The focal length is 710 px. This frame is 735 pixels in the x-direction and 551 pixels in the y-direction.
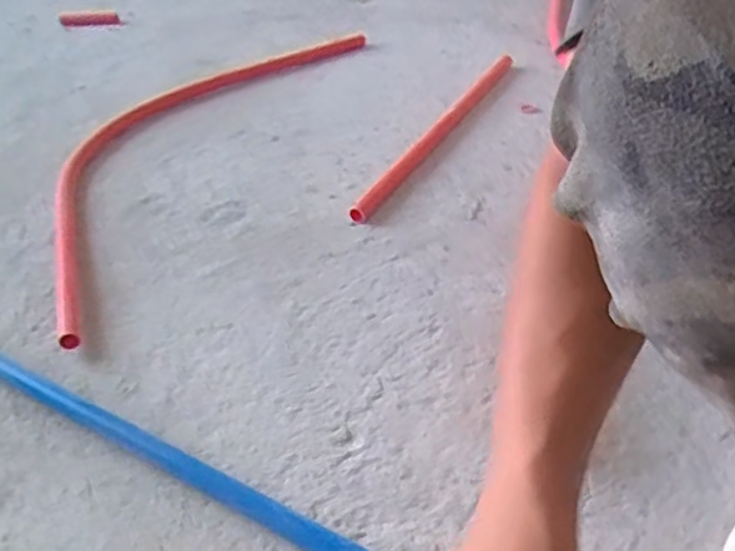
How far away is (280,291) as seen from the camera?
0.740 metres

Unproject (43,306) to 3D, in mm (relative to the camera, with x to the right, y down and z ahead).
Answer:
(-337, 32, 751)

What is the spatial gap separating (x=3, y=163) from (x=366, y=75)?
0.569m

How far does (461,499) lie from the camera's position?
528 mm

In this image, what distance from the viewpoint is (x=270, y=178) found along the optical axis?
0.925m

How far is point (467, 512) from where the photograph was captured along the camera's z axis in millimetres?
518

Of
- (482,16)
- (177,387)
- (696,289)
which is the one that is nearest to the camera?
(696,289)

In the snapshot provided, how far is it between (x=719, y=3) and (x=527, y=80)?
1.018 meters

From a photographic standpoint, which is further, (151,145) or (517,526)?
(151,145)

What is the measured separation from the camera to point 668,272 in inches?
6.55

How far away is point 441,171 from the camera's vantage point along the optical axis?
914 millimetres

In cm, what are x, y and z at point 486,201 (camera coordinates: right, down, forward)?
(13.9, -8.7, 83.3)

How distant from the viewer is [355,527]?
52.1 centimetres

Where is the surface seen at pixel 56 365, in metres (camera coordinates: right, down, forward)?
(-0.290, 0.085, 0.675)

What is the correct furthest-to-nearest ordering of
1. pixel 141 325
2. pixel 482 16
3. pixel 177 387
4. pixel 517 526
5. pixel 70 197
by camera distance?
pixel 482 16 → pixel 70 197 → pixel 141 325 → pixel 177 387 → pixel 517 526

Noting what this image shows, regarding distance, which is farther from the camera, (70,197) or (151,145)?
(151,145)

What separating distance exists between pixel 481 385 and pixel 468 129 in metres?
0.491

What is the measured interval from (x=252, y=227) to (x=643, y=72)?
719 mm

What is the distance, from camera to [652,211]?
0.158 m

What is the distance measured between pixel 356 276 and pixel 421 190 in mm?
180

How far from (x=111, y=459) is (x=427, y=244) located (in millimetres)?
382

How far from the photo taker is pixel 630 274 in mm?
179

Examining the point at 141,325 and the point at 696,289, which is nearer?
the point at 696,289
